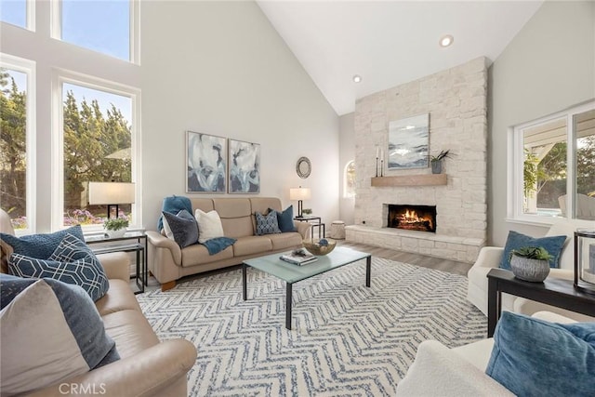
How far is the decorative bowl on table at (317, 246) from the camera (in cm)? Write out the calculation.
Opposite edges: (303, 246), (336, 242)
Physical size ≈ 35.2 cm
Size in the image = √((336 - 303)² + (246 - 242)²) = 33 px
Focal length ≈ 250 px
Depth = focal length × physical size / size in the image = 250 × 35.2 / 33 = 266.7 cm
